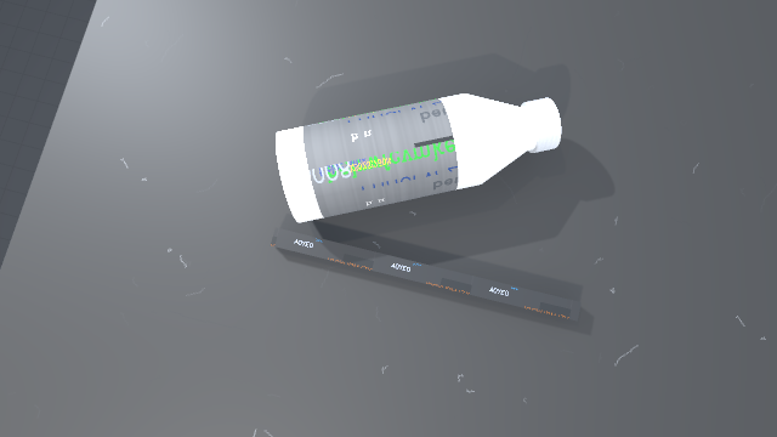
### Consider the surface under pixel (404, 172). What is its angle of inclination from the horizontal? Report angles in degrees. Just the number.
36

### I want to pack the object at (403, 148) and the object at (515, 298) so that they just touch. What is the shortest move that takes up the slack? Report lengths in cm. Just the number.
0.9

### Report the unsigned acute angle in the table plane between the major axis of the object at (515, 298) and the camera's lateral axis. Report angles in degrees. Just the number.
14

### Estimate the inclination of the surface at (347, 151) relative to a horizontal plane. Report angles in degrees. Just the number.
2

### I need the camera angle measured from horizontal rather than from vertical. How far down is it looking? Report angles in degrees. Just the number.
83

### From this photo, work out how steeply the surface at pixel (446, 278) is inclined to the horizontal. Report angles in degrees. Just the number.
0

